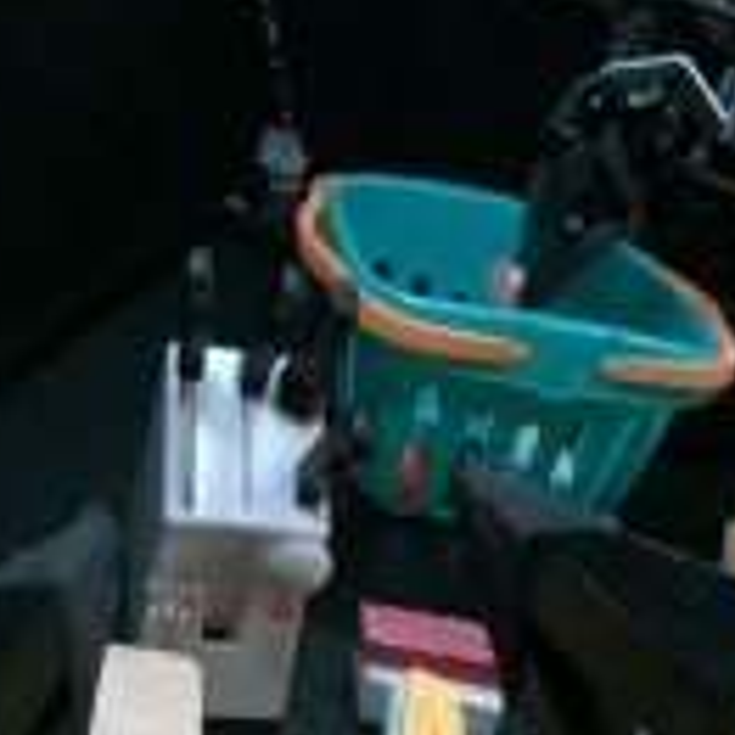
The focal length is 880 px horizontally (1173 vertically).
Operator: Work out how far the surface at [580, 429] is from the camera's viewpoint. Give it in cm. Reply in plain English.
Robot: From the lens, the surface at [580, 429] is about 55.9 cm away.
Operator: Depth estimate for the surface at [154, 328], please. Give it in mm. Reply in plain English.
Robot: Measured from the camera, the surface at [154, 328] is 675 mm away.
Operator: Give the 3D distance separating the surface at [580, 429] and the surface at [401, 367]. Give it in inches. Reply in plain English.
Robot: Measured in 3D, the distance from the surface at [580, 429] to the surface at [401, 367] is 4.7 in.
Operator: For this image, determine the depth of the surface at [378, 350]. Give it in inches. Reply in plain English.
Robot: Along the camera's viewing axis, the surface at [378, 350] is 20.7 in out.
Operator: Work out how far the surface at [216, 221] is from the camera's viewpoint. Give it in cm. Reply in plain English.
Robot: Along the camera's viewing axis, the surface at [216, 221] is 87.9 cm out.
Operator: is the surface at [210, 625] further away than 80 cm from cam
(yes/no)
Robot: no
